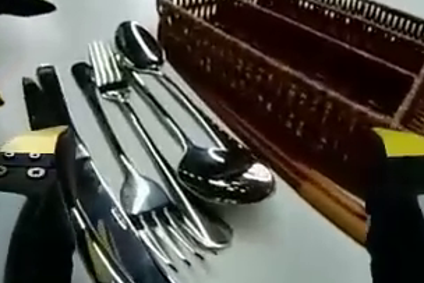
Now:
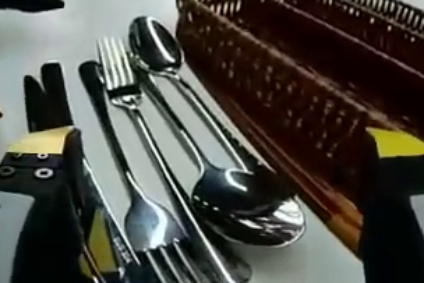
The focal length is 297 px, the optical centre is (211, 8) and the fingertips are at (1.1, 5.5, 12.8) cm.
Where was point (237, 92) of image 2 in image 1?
[214, 84]
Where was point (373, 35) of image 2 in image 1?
[340, 30]
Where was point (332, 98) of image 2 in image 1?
[298, 83]
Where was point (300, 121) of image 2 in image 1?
[270, 105]
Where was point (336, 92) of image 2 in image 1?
[304, 80]
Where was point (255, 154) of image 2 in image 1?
[232, 135]
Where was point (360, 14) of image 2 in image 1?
[329, 12]
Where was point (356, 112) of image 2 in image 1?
[316, 91]
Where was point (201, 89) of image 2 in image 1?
[182, 82]
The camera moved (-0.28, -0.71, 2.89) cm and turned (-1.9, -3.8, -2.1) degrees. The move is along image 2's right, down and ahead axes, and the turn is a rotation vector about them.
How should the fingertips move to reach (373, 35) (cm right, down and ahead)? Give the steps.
Same point in image 1: (340, 30)
Lens distortion: too large to triangulate
Depth ≈ 28.5 cm
Right of the camera ≈ 17.3 cm
Down from the camera ≈ 2.9 cm
From the fingertips = (right, down, depth) − fingertips = (17.3, 2.9, 28.5) − (1.1, 5.5, 12.8) = (16.2, -2.6, 15.7) cm
Between the fingers? no
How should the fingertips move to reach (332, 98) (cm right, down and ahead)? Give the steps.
Same point in image 1: (298, 83)
Lens distortion: too large to triangulate
Depth ≈ 14.7 cm
Right of the camera ≈ 6.6 cm
Down from the camera ≈ 4.9 cm
From the fingertips = (right, down, depth) − fingertips = (6.6, 4.9, 14.7) − (1.1, 5.5, 12.8) = (5.5, -0.6, 1.9) cm
Between the fingers? no
